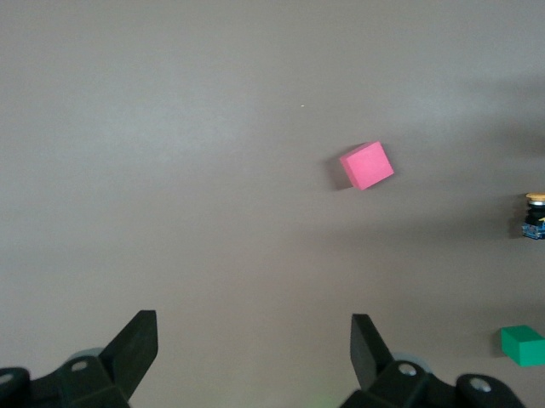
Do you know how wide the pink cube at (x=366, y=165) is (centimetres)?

about 6.7 cm

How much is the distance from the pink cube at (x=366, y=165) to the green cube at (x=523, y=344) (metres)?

about 0.438 m

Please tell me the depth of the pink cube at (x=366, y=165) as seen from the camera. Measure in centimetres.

about 53.3 cm

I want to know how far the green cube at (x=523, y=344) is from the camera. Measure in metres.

about 0.589 m

